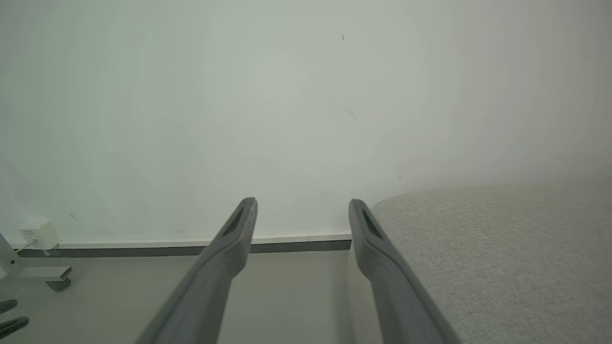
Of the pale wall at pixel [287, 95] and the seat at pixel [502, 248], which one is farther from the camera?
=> The pale wall.
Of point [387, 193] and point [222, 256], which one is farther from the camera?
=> Point [387, 193].
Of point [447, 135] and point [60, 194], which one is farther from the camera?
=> Point [60, 194].
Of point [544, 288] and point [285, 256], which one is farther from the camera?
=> Point [285, 256].
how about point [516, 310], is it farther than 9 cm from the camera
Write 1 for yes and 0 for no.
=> 1
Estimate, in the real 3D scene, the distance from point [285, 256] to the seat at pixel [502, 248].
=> 60.8 cm.
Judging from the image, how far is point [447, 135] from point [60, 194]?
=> 114.1 cm.
